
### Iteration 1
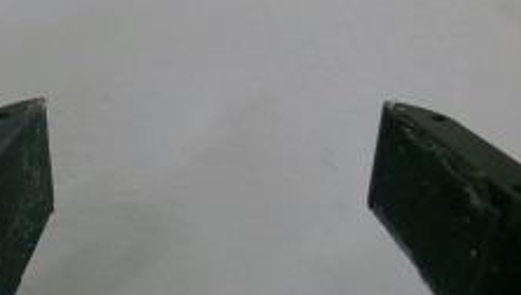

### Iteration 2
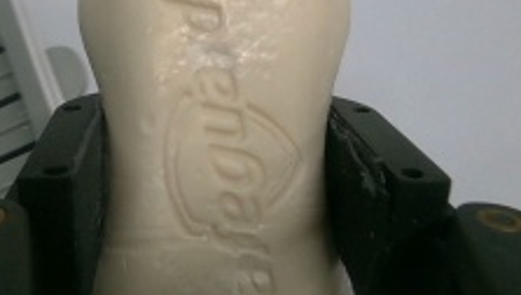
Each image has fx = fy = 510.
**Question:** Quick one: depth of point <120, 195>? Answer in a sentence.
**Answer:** The distance from the camera to point <120, 195> is 8.2cm.

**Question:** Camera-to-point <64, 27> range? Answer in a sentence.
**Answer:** In camera coordinates, point <64, 27> has a depth of 19.0cm.

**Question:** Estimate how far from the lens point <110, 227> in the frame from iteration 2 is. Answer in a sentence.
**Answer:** From where the picture was taken, point <110, 227> in the frame from iteration 2 is about 8.2cm away.

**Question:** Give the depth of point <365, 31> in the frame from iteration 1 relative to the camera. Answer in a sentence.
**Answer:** Seen from the camera, point <365, 31> in the frame from iteration 1 lies at a depth of 19.8cm.

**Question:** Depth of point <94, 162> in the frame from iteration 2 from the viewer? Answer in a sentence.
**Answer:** Looking through the camera, point <94, 162> in the frame from iteration 2 is about 8.2cm away.

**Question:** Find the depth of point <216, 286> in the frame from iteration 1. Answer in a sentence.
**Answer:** Seen from the camera, point <216, 286> in the frame from iteration 1 lies at a depth of 14.0cm.

